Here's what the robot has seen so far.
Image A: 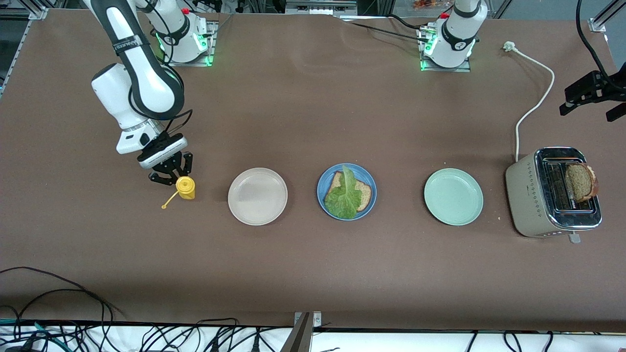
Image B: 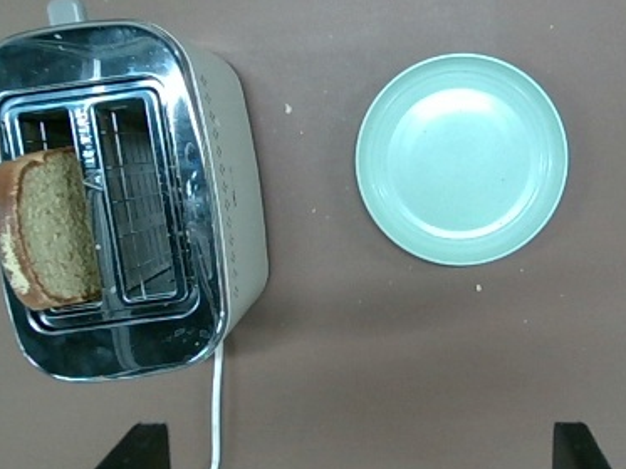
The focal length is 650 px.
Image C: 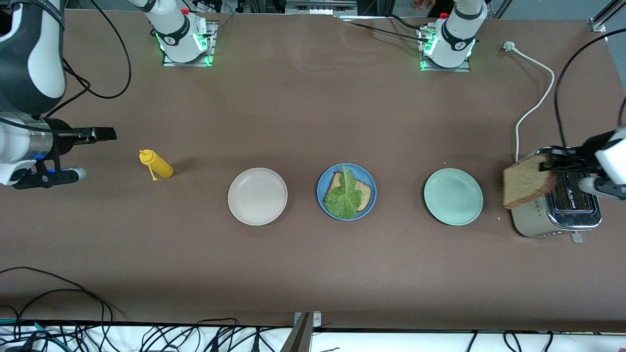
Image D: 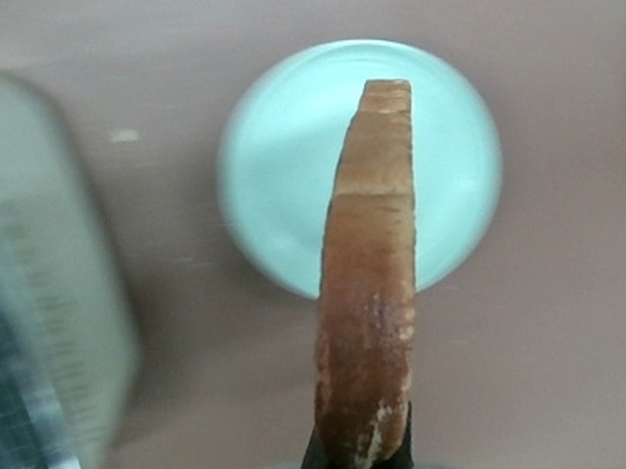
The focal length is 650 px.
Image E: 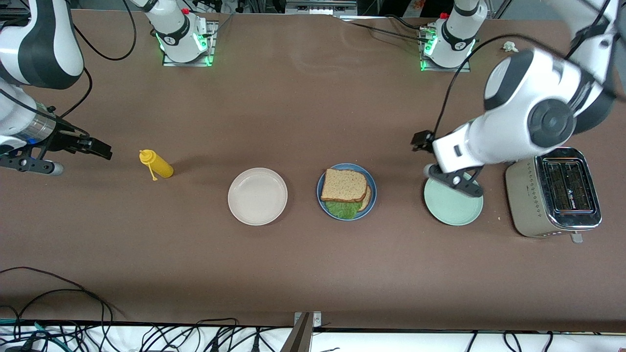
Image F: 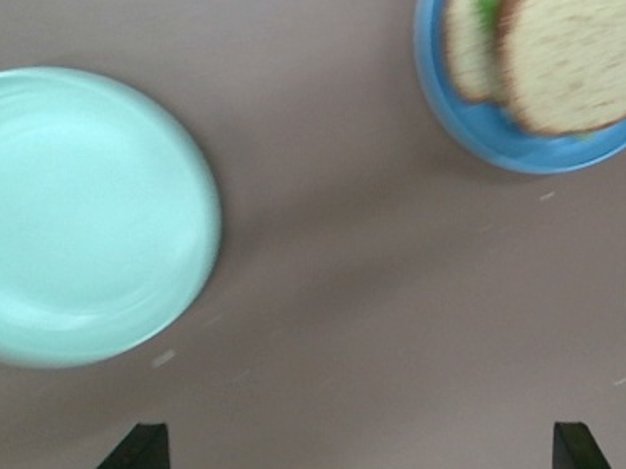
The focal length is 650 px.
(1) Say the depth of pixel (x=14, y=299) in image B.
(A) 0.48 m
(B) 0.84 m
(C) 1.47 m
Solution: A
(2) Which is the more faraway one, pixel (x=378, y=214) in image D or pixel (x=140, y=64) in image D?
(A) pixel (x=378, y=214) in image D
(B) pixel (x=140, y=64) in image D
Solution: B
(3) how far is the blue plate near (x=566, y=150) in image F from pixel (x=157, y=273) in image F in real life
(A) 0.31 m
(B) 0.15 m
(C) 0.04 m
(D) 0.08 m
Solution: A
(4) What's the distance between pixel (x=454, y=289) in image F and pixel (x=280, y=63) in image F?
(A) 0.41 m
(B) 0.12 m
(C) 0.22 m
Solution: C
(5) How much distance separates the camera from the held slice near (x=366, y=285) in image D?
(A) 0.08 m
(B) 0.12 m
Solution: B
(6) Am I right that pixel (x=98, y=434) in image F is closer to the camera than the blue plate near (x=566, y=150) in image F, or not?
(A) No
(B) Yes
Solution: A
